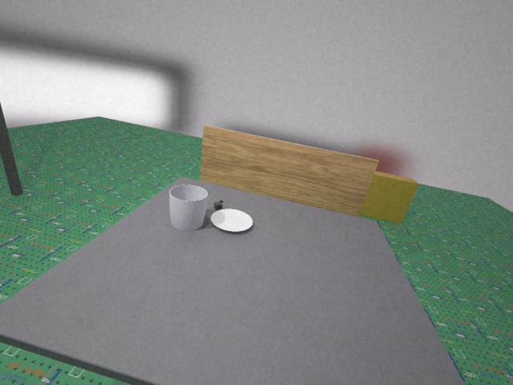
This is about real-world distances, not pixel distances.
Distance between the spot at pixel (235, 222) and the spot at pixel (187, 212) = 22 cm
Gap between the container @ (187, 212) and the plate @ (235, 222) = 3 cm
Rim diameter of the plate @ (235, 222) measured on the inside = 17 cm
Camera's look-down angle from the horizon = 24°
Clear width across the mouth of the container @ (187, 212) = 13 cm
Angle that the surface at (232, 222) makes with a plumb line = 90°
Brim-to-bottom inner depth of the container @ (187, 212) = 13 cm
